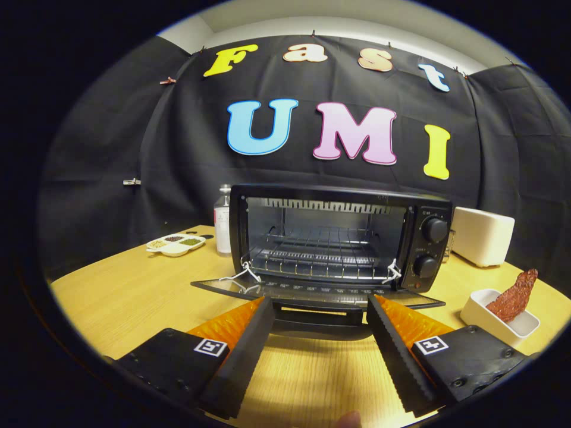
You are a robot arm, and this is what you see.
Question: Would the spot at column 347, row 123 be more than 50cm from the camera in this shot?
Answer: yes

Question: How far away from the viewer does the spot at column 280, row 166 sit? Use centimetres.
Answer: 78.7cm

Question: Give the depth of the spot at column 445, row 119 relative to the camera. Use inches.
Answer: 24.3in

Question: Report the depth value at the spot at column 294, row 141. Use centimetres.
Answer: 76.5cm

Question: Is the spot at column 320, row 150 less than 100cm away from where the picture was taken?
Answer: yes

